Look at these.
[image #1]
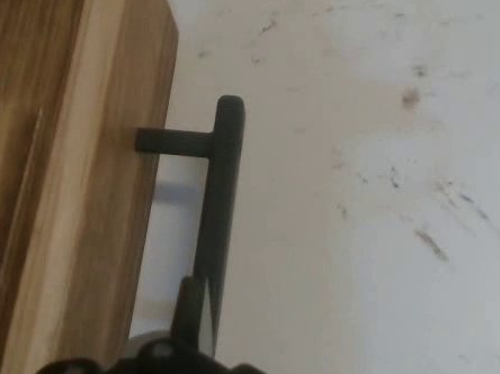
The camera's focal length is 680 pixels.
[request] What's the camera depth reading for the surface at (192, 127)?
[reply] 43.1 cm.
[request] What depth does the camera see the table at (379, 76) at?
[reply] 43.1 cm.
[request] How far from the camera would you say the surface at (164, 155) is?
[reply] 42.5 cm.
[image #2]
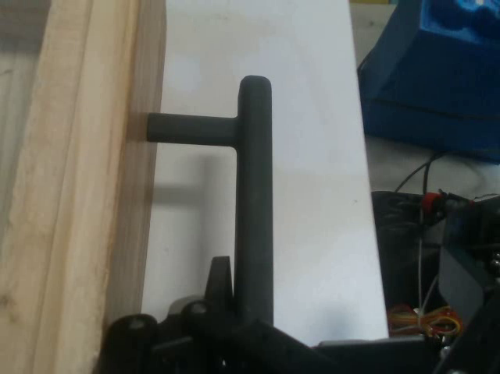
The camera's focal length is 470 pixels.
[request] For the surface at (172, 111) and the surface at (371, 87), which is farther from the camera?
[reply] The surface at (371, 87).
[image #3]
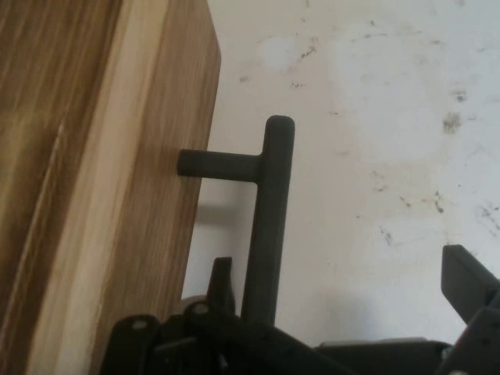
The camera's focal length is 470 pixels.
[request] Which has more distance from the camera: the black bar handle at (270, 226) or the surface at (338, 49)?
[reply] The surface at (338, 49).
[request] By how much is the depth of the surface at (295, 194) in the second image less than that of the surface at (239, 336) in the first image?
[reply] 10.2 cm.
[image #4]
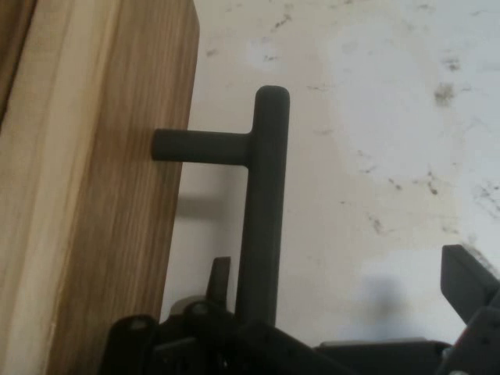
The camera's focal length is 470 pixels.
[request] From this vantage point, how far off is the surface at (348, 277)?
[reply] 23.7 cm.
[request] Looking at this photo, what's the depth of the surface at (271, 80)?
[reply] 27.6 cm.
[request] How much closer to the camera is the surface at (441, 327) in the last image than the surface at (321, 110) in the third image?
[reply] 8.1 cm.
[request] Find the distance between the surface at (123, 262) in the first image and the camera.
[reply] 36.6 cm.
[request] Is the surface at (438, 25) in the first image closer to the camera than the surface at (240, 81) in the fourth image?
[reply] No.
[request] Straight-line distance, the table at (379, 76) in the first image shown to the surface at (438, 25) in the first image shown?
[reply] 5.1 cm.
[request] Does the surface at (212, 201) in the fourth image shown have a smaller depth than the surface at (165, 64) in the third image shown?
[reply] No.
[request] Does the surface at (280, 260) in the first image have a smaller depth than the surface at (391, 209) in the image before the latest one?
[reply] No.
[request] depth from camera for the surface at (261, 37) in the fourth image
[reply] 28.6 cm.
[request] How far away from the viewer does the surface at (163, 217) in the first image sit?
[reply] 41.3 cm.
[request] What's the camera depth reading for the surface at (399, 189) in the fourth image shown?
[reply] 25.0 cm.
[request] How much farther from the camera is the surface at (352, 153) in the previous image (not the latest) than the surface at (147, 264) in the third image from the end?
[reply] 4.1 cm.
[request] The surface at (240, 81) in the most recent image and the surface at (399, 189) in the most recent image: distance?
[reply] 10.9 cm.
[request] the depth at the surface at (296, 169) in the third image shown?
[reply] 29.6 cm.
